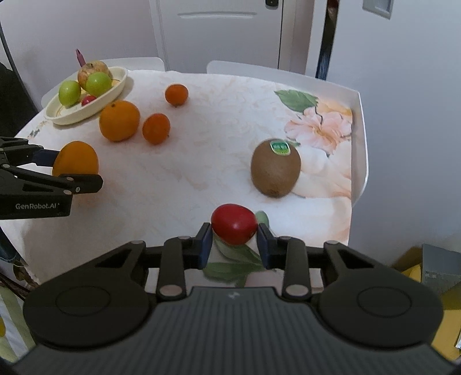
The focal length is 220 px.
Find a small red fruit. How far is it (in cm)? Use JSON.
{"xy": [234, 223], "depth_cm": 13.7}
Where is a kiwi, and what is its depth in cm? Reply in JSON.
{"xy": [274, 172], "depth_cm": 18.7}
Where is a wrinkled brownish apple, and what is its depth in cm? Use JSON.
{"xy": [93, 67], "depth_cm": 33.8}
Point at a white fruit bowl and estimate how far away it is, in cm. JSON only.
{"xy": [64, 115], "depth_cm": 26.8}
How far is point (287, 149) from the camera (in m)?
0.197
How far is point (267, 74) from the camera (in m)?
0.328
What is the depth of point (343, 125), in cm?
27.5
